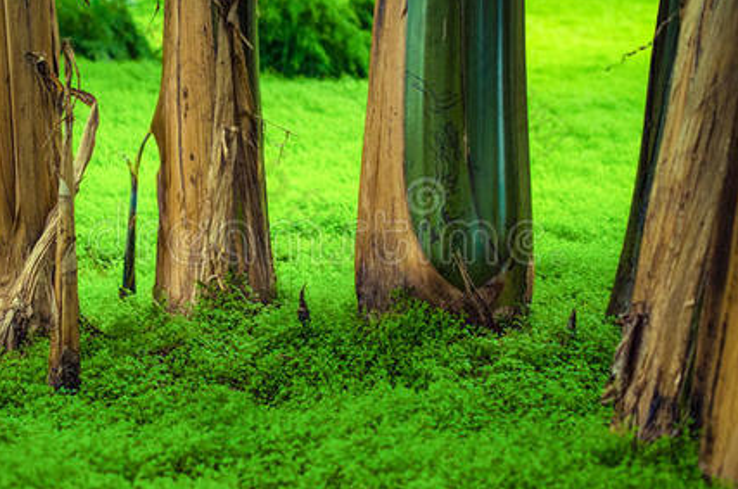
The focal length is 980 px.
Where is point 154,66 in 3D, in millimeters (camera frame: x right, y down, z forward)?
(-2081, -1729, 9378)

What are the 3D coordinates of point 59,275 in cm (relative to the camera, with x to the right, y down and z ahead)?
(-121, 12, 378)

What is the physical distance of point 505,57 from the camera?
4543 mm

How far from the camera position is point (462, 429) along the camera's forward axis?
369cm

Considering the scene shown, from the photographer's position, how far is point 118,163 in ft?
23.5

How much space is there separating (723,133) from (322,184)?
4.05 metres

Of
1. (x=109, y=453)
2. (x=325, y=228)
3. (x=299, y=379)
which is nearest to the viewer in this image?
(x=109, y=453)

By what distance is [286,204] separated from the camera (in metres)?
6.62

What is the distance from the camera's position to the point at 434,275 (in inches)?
178

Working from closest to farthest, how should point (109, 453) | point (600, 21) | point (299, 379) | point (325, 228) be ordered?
point (109, 453) < point (299, 379) < point (325, 228) < point (600, 21)

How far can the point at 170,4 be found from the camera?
4.49 metres

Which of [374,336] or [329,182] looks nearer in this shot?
[374,336]

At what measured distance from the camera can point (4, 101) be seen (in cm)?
408

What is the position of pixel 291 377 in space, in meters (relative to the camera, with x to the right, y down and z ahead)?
(-0.33, 0.56, 4.11)

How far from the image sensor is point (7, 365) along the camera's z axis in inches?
160

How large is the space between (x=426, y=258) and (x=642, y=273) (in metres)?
1.25

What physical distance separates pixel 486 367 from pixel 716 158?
142 centimetres

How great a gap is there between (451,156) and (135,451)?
1.97 meters

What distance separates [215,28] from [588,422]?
7.83ft

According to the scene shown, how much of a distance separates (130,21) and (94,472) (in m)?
7.28

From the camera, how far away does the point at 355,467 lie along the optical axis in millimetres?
3351

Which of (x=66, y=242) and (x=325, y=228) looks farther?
(x=325, y=228)
